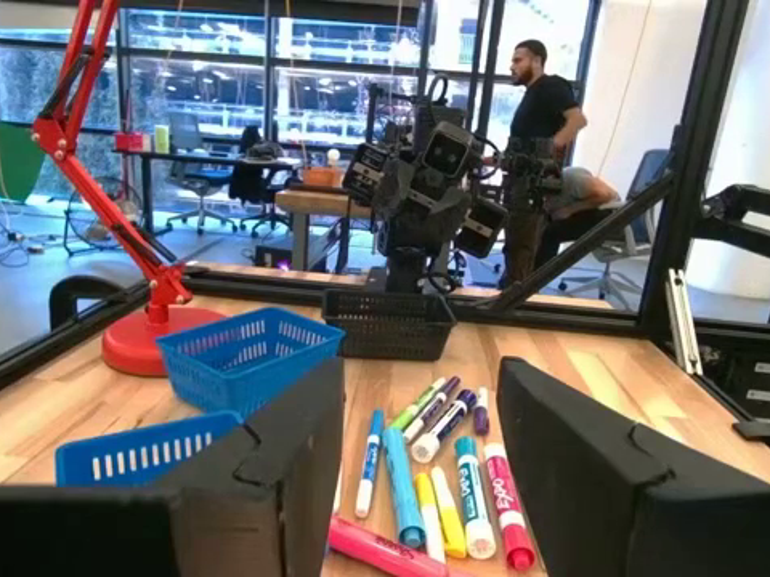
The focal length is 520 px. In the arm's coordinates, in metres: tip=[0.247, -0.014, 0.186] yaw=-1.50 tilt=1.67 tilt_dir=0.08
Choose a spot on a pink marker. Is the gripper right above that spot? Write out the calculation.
Pink marker: at (353, 542)
Spot straight below the gripper: below the image
Offset right in the image ≈ -0.017 m
Offset up in the image ≈ 0.165 m
Image right, in the arm's axes = (cos(yaw), sin(yaw)) = (cos(-1.50), sin(-1.50)) = (0.071, -0.997)
Image up, in the arm's axes = (-sin(yaw), cos(yaw)) = (0.997, 0.071)
Move = offset right × image right + offset up × image up = -0.017 × (0.071, -0.997) + 0.165 × (0.997, 0.071) = (0.163, 0.029) m
Goal = tip + move = (0.247, -0.014) + (0.163, 0.029) = (0.410, 0.015) m
Length of the move = √(0.163² + 0.029²) = 0.166 m
Lined up (within 0.02 m)? 0.166 ≥ 0.02, so no
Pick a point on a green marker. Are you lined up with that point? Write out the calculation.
Green marker: at (408, 415)
Spot straight below the gripper: below the image
Offset right in the image ≈ 0.024 m
Offset up in the image ≈ 0.332 m
Image right, in the arm's axes = (cos(yaw), sin(yaw)) = (cos(-1.50), sin(-1.50)) = (0.071, -0.997)
Image up, in the arm's axes = (-sin(yaw), cos(yaw)) = (0.997, 0.071)
Move = offset right × image right + offset up × image up = 0.024 × (0.071, -0.997) + 0.332 × (0.997, 0.071) = (0.333, 0.000) m
Goal = tip + move = (0.247, -0.014) + (0.333, 0.000) = (0.580, -0.014) m
Length of the move = √(0.333² + 0.000²) = 0.333 m
Lined up (within 0.02 m)? 0.333 ≥ 0.02, so no
